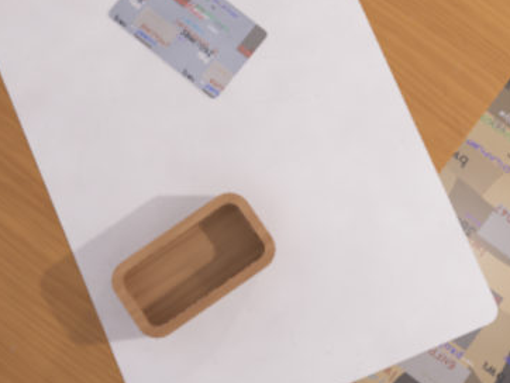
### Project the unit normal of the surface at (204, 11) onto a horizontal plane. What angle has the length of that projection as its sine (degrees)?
Around 0°.

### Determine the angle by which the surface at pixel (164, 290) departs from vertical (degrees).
Around 90°.

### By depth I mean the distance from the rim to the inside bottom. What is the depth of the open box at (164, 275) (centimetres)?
Around 1.9 centimeters.

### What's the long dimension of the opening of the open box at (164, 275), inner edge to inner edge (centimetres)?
Around 8.1 centimeters.

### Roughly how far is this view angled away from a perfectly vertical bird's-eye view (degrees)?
Around 6°.

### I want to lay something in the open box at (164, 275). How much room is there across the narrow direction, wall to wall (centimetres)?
Around 3.8 centimeters.

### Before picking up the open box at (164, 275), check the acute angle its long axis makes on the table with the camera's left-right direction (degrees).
Around 35°.

